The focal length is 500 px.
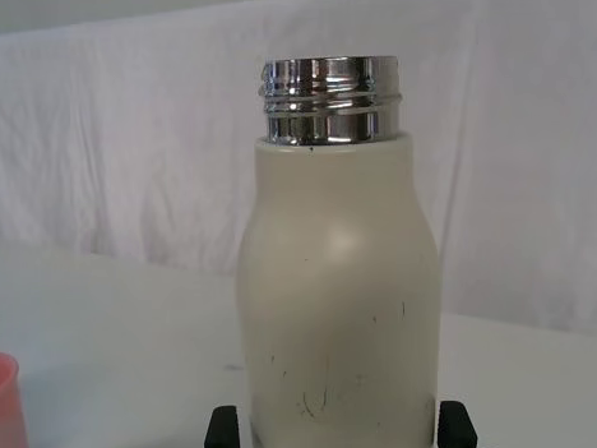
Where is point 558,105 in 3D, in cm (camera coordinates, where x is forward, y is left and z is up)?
(44.4, -23.2, 10.6)

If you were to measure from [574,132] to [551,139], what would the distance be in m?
0.02

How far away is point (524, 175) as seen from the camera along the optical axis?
47.0 centimetres

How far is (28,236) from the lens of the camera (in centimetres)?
88.9

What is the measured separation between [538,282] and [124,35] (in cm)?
58.6

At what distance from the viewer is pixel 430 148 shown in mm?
508

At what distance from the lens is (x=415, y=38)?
0.49 meters

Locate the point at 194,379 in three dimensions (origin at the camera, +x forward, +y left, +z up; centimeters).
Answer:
(39.5, 8.3, -12.4)

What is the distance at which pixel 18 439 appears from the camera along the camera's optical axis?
0.26 meters

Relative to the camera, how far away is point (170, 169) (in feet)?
2.26

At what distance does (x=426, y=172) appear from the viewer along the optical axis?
516 millimetres

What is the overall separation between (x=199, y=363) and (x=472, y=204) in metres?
0.30

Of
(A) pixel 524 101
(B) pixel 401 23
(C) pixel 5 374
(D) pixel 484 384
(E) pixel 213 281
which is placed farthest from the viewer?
(E) pixel 213 281

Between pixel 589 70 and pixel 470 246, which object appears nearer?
pixel 589 70

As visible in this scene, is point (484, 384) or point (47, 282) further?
point (47, 282)

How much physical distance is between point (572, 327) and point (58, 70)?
29.39 inches

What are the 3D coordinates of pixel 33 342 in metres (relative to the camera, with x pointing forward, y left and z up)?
(0.473, 0.249, -0.112)

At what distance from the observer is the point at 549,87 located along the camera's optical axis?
44.4cm

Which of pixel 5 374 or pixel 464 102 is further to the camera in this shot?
pixel 464 102

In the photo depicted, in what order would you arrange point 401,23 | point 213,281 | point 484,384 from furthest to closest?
point 213,281 > point 401,23 > point 484,384

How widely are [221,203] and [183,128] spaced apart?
10.8cm

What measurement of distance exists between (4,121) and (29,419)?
63.4cm

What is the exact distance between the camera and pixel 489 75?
0.47 m
